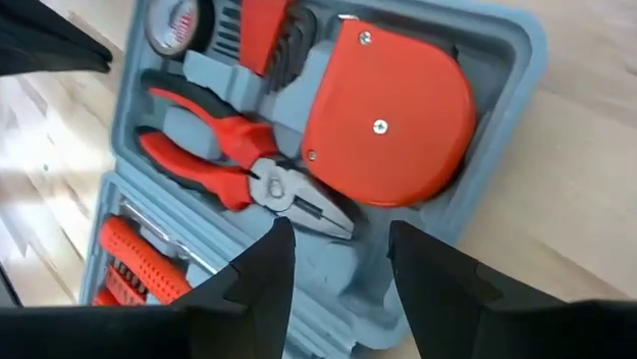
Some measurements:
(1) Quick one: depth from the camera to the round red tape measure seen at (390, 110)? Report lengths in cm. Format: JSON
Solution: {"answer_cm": 11.0}
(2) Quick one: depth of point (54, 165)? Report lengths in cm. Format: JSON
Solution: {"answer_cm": 30.6}
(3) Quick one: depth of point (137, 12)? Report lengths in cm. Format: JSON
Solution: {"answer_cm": 19.1}
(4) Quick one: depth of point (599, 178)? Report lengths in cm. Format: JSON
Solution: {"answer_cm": 10.7}
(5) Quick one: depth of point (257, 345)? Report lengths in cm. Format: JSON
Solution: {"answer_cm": 6.2}
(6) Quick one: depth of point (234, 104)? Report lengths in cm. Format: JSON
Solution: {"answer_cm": 15.8}
